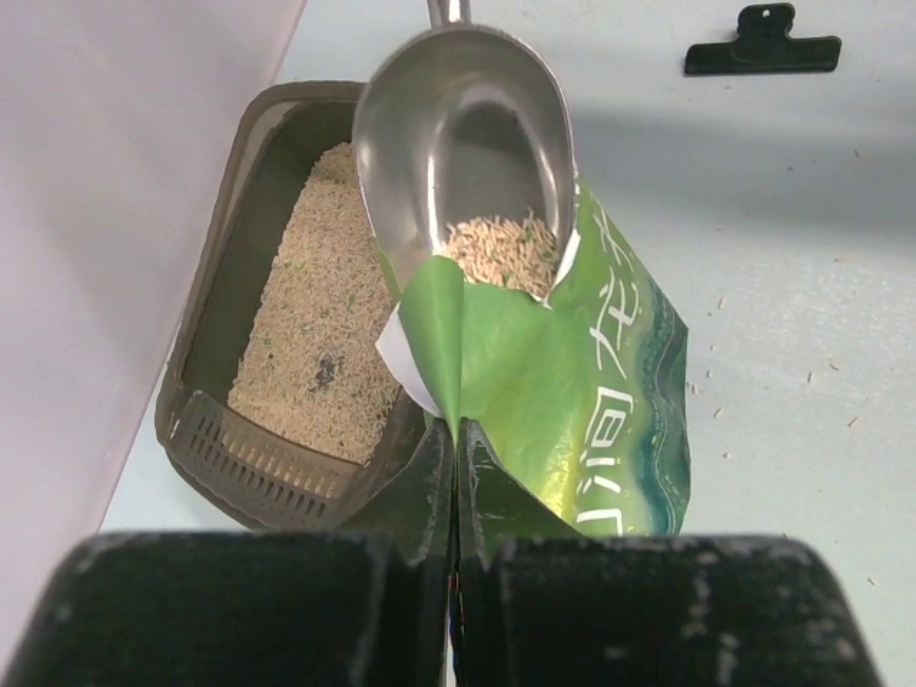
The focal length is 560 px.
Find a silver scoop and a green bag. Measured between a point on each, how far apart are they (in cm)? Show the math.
Silver scoop: at (463, 136), depth ~ 21.0 cm
Green bag: at (570, 379), depth ~ 20.3 cm
Difference across the image ~ 9.9 cm
Depth difference = 21.0 - 20.3 = 0.7 cm
Total distance = sqrt(difference across the image**2 + depth difference**2) = sqrt(9.9**2 + 0.7**2) = 9.9 cm
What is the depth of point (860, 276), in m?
0.364
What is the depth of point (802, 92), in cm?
39.7
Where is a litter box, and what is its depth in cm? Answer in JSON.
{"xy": [272, 483], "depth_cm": 41.9}
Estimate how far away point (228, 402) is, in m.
0.524
